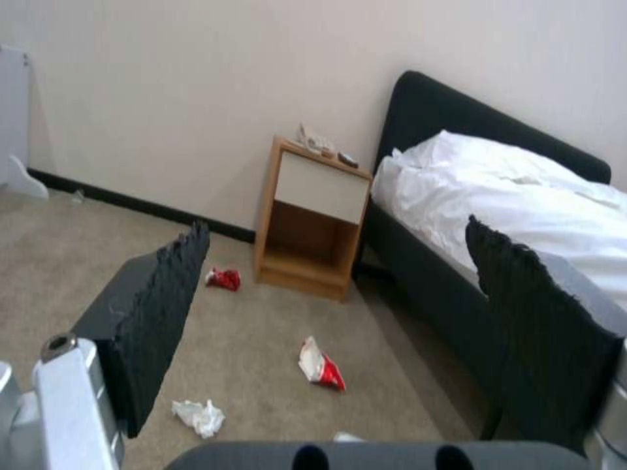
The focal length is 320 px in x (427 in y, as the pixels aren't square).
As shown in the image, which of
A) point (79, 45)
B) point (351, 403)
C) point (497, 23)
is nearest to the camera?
point (351, 403)

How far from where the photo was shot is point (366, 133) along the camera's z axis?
161.0 cm

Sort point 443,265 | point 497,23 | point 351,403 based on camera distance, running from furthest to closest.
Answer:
point 497,23, point 443,265, point 351,403

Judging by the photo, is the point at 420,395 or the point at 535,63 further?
the point at 535,63

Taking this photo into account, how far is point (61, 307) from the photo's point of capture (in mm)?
840

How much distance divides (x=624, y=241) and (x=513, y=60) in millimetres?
1361

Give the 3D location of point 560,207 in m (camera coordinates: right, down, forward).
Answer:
(0.594, -0.048, 0.760)

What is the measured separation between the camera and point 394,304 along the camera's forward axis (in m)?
1.57

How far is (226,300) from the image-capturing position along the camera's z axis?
3.693ft

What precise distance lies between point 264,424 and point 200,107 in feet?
3.65

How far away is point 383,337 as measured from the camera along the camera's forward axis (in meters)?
1.27

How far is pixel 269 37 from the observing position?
1.42 m

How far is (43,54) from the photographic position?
1.29 m

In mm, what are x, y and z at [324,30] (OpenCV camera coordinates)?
(45, -706, 1455)

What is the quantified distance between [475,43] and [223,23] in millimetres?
1237

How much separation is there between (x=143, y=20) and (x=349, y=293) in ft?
4.14

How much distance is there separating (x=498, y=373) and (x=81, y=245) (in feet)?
4.42

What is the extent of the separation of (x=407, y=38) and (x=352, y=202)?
72.3cm

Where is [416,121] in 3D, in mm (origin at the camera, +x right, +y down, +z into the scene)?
(506, -421, 1572)

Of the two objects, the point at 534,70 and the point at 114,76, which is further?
the point at 534,70

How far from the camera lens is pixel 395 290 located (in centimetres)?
172.9

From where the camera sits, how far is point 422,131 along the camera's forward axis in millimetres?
1586
